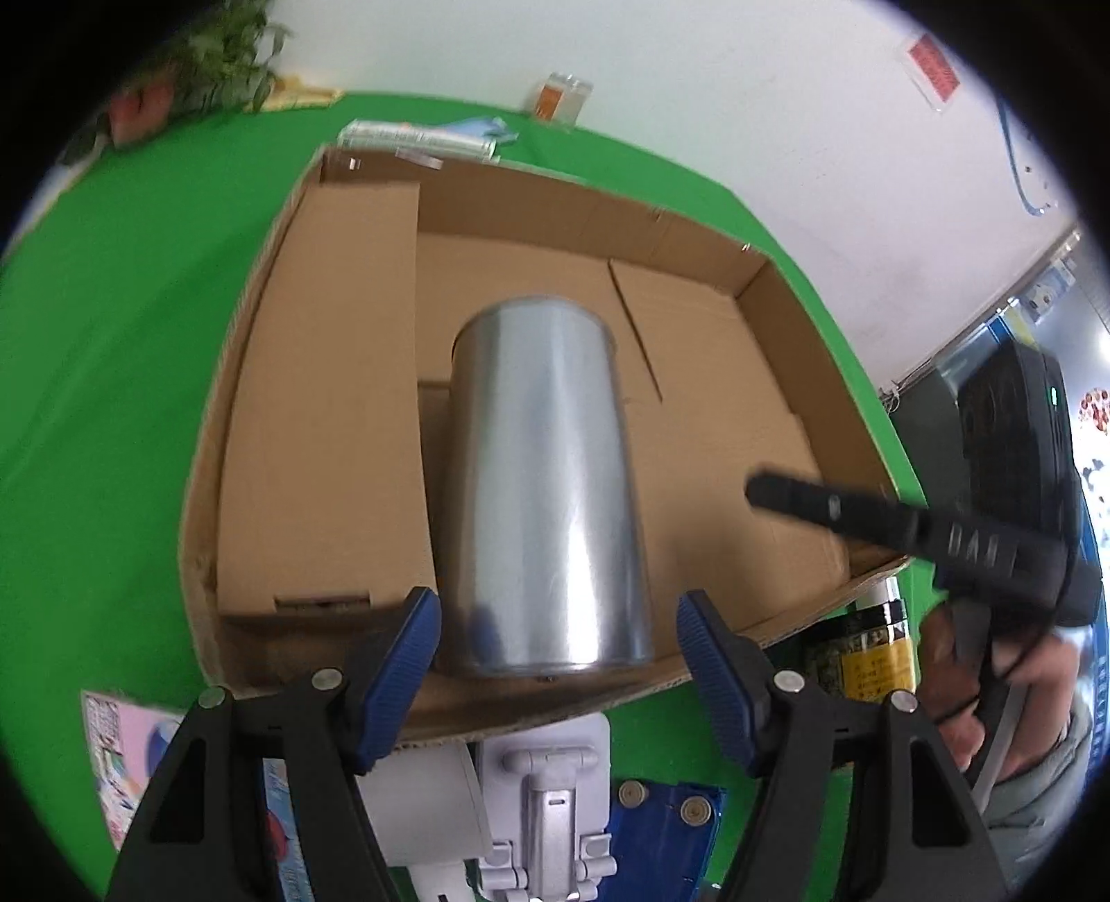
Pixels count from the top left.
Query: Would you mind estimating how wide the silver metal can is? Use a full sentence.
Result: The span of the silver metal can from edge to edge is 69 millimeters.
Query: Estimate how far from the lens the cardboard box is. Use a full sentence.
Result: The distance from the camera to the cardboard box comes out to 139 millimeters.
